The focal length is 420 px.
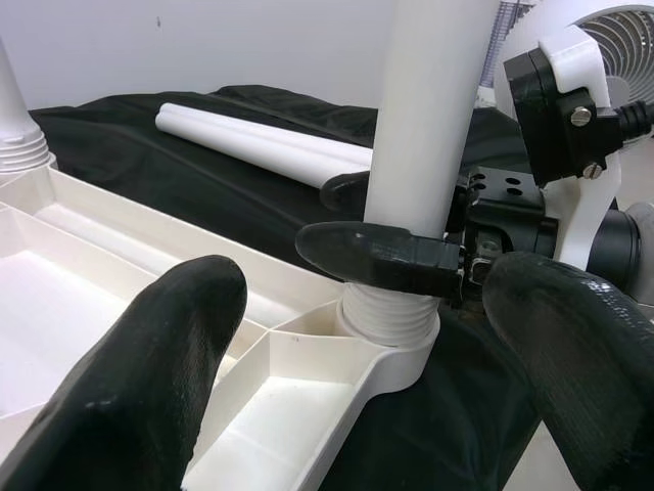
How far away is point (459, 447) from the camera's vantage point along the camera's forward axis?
0.204m

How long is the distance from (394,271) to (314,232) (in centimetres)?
3.7

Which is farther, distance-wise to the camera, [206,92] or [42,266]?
[206,92]

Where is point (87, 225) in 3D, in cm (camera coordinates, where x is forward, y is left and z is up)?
(32.7, 19.2, 1.4)

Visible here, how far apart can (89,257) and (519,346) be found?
26.0 cm

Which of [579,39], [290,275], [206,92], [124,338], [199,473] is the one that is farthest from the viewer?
[206,92]

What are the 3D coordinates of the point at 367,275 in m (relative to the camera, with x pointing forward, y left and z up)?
(0.166, -0.014, -0.013)

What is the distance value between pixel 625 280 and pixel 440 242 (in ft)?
0.229

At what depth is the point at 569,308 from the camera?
72 mm

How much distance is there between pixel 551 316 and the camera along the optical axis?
7.6 cm

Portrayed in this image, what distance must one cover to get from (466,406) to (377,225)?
120 millimetres

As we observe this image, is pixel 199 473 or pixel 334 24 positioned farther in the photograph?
pixel 334 24

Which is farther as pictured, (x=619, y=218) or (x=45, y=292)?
(x=45, y=292)

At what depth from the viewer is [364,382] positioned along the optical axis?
200 mm

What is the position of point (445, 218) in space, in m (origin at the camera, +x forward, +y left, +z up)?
(0.178, -0.048, 0.011)

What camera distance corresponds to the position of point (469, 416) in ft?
0.715

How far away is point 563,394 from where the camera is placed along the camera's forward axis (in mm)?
72

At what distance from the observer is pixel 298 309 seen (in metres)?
0.257

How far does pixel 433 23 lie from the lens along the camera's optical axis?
144mm

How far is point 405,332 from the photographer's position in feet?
0.672

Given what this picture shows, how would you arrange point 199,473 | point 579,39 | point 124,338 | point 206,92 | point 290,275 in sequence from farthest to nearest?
point 206,92 → point 290,275 → point 199,473 → point 579,39 → point 124,338

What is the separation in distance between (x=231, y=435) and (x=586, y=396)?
168mm

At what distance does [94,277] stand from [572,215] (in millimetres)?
268
